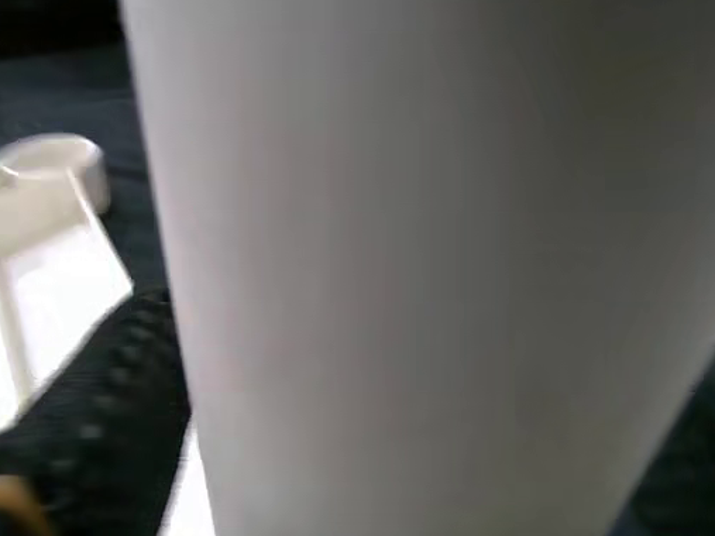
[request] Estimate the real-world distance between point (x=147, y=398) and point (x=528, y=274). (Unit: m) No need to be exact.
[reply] about 0.05 m
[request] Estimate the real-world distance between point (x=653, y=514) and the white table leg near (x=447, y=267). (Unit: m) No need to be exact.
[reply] about 0.05 m
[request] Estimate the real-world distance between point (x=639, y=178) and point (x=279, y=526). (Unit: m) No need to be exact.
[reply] about 0.05 m
